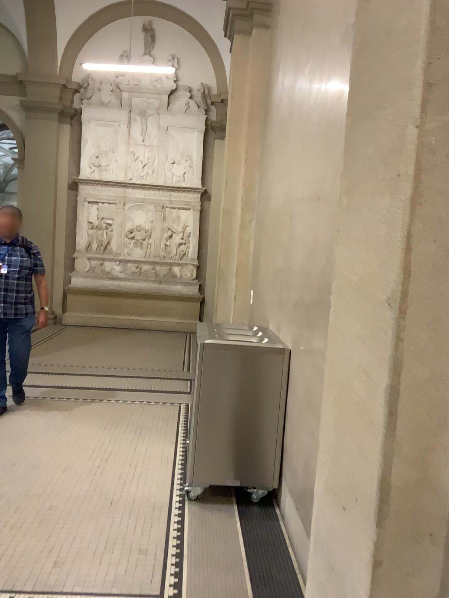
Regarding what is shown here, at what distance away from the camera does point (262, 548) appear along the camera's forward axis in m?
2.63

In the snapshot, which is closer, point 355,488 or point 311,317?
point 355,488

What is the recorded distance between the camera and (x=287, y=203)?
355 centimetres

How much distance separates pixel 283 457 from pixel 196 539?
2.20ft

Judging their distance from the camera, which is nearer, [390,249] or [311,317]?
[390,249]

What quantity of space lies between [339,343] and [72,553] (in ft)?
6.07

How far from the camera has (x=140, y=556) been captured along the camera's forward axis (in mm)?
2486

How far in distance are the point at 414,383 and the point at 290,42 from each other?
127 inches

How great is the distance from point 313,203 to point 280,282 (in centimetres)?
114

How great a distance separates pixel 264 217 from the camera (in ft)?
14.9

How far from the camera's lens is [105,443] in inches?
152

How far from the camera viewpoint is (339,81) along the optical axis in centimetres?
254

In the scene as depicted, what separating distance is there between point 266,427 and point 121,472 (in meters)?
1.09

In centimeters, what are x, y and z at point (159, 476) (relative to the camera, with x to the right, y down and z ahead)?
(-45, 122, 337)

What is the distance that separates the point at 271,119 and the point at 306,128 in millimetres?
1552

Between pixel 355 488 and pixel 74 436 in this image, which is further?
pixel 74 436

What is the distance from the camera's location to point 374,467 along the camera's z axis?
1.17 m

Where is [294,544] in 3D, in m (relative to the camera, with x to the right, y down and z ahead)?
(0.30, 1.07, 2.15)

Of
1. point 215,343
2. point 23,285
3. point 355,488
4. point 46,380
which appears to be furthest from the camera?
point 46,380

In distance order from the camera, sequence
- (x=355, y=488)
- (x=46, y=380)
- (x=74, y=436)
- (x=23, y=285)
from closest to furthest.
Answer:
(x=355, y=488), (x=74, y=436), (x=23, y=285), (x=46, y=380)

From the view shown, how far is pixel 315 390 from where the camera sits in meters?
2.40

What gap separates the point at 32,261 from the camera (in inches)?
177

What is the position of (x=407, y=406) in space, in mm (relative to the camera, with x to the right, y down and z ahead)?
(416, 250, 1138)
